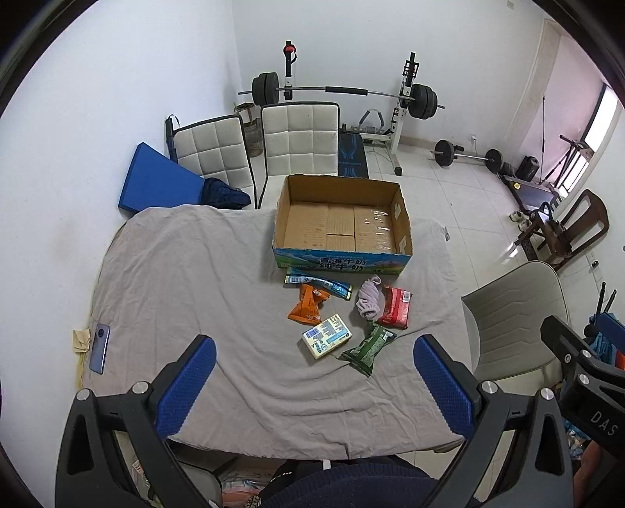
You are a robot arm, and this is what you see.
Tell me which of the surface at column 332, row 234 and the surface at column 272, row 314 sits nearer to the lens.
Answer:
The surface at column 272, row 314
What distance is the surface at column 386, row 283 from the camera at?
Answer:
0.598 m
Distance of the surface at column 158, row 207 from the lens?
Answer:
0.711 m
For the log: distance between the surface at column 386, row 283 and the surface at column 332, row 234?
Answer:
0.206 m
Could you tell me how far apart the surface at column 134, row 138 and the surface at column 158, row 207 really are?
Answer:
0.340 m
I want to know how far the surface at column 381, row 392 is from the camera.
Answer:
0.461 m
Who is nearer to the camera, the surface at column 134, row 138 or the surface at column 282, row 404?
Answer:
The surface at column 282, row 404
